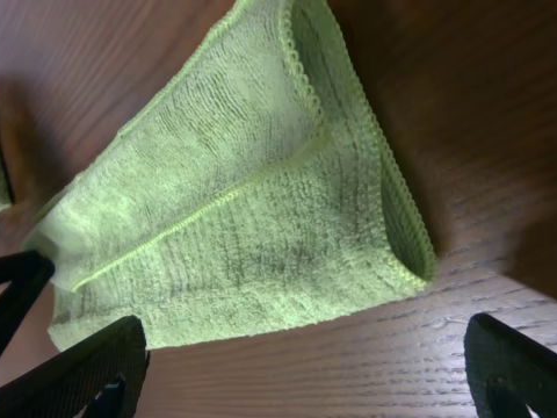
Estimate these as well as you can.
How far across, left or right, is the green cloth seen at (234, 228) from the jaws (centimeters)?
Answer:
2.7 cm to the left
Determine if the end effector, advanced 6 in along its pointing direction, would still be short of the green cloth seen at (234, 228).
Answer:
no
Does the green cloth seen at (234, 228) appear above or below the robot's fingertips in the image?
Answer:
above
